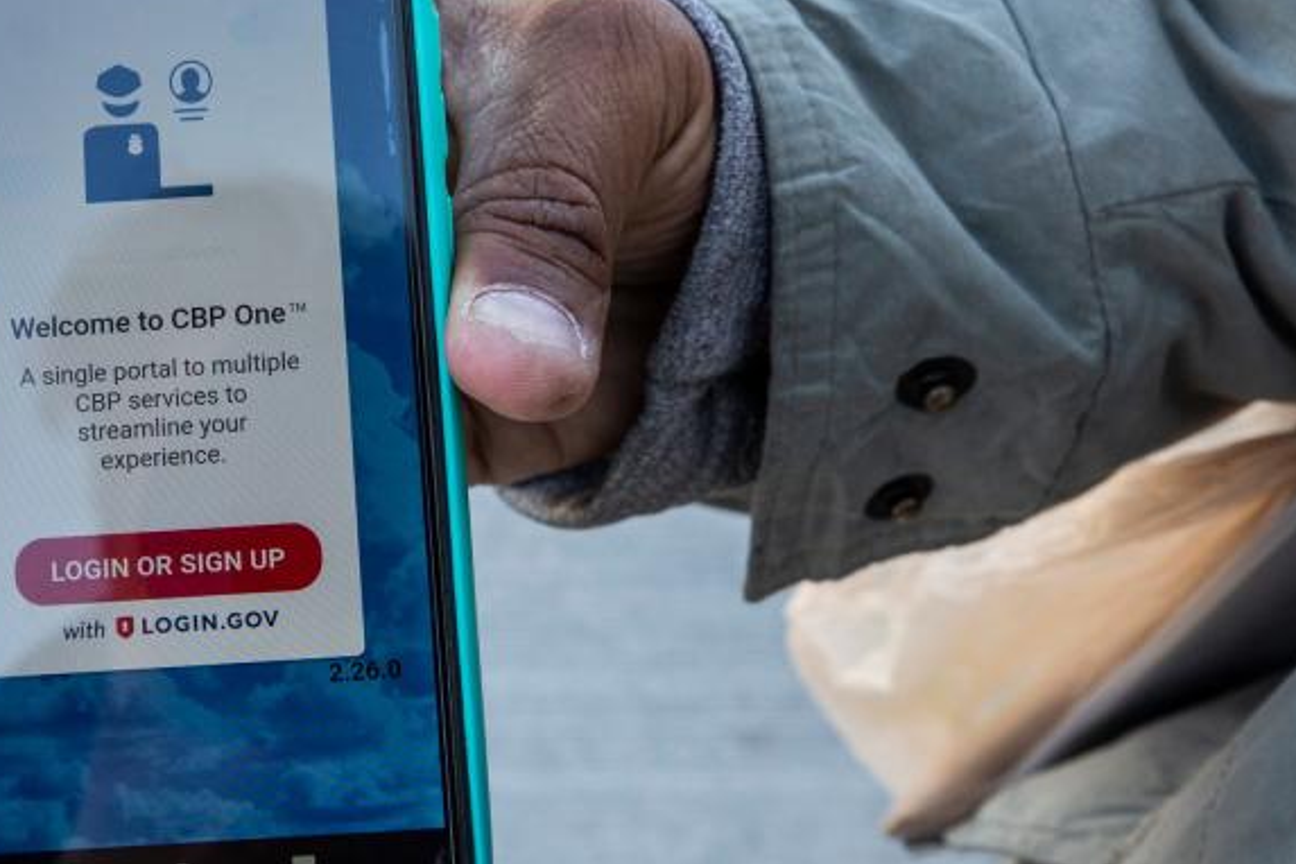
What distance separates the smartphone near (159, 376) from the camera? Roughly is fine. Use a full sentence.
From where the picture was taken, the smartphone near (159, 376) is about 36 cm away.
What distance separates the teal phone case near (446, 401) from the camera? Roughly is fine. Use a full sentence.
From where the picture was taken, the teal phone case near (446, 401) is about 36 cm away.
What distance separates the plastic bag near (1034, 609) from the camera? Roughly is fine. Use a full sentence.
From where the picture was taken, the plastic bag near (1034, 609) is about 42 cm away.
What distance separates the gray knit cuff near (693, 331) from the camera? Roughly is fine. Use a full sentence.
From where the picture was taken, the gray knit cuff near (693, 331) is about 37 cm away.
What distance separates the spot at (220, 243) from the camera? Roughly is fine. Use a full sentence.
From where the picture was taken, the spot at (220, 243) is about 37 cm away.
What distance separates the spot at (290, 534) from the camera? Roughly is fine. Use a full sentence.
From where the picture was taken, the spot at (290, 534) is about 36 cm away.
